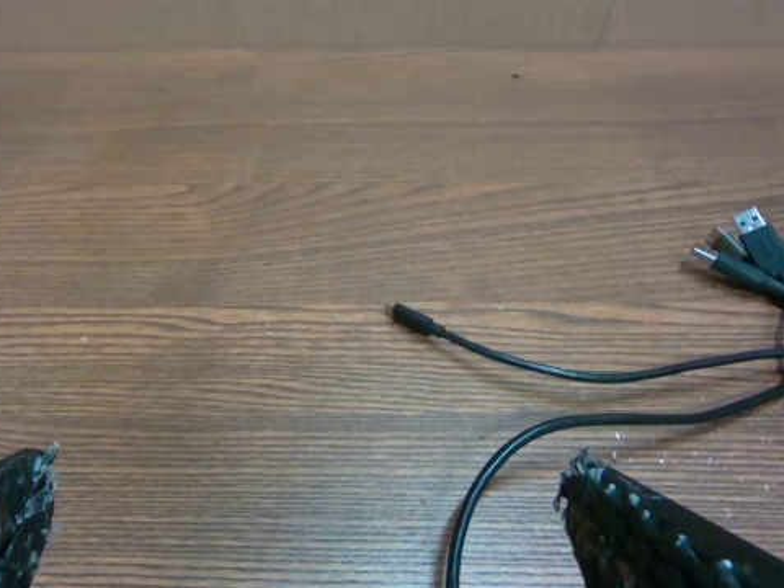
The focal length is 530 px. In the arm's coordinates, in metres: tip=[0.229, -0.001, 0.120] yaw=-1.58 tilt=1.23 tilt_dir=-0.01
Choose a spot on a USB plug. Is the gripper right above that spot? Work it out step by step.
USB plug: at (760, 237)
Where the gripper would land: below the picture
Offset right in the picture ≈ 0.256 m
Offset up in the picture ≈ 0.194 m
Picture right, in the arm's axes = (cos(yaw), sin(yaw)) = (cos(-1.58), sin(-1.58)) = (-0.009, -1.000)
Picture up, in the arm's axes = (-sin(yaw), cos(yaw)) = (1.000, -0.009)
Move = offset right × picture right + offset up × picture up = 0.256 × (-0.009, -1.000) + 0.194 × (1.000, -0.009) = (0.192, -0.258) m
New position = tip + move = (0.229, -0.001) + (0.192, -0.258) = (0.421, -0.259) m
Distance to move = √(0.192² + (-0.258)²) = 0.322 m
Lined up (within 0.02 m)? 0.322 ≥ 0.02, so no
